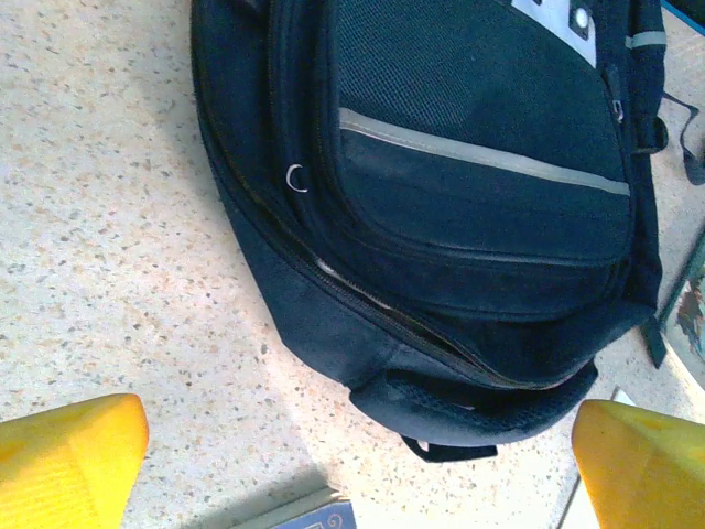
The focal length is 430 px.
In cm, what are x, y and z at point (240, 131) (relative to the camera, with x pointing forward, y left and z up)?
(19.2, 5.0, 5.9)

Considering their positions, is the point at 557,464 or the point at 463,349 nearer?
the point at 463,349

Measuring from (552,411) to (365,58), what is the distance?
0.667ft

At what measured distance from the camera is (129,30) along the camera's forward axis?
0.728 ft

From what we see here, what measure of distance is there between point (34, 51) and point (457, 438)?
0.904 ft

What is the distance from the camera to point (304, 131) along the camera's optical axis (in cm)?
19.5

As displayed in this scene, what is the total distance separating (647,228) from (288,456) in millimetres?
293

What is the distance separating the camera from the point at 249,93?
0.644 feet

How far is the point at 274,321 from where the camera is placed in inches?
8.29

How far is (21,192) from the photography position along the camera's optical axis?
19.4cm

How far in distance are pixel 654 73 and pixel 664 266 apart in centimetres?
17.6

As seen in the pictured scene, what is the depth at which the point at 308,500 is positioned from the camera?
0.23m

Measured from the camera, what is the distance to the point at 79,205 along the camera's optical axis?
20.4 cm

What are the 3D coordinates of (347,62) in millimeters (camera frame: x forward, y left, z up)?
(198, 2, 93)

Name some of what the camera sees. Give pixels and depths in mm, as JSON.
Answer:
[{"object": "bag", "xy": [463, 211], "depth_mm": 222}]

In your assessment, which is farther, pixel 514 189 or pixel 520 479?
pixel 520 479

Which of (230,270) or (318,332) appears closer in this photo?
(318,332)

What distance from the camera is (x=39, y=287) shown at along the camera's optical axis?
193 mm
